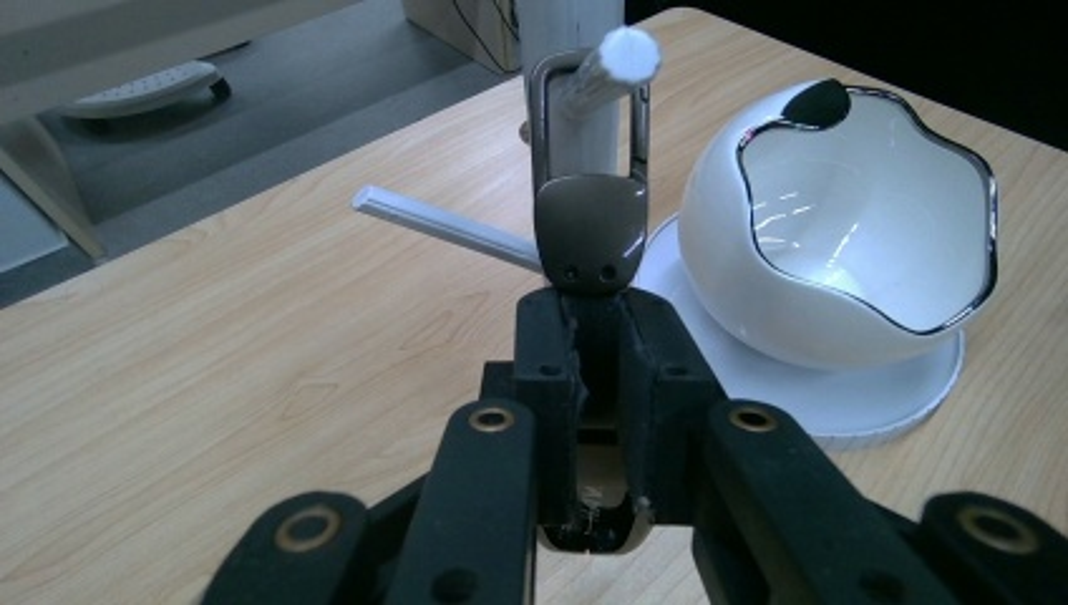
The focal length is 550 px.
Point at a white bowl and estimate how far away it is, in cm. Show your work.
Location: (870, 240)
Opposite edges: (753, 348), (920, 123)
Size in the image = √((920 − 753)² + (348 − 123)²) = 280 px
Real size ≈ 13.6 cm
Depth = focal length × real size ÷ size in the image = 550 × 13.6 ÷ 280 = 26.7 cm
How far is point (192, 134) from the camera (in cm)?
154.2
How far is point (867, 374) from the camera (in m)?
0.262
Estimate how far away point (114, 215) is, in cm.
133.8
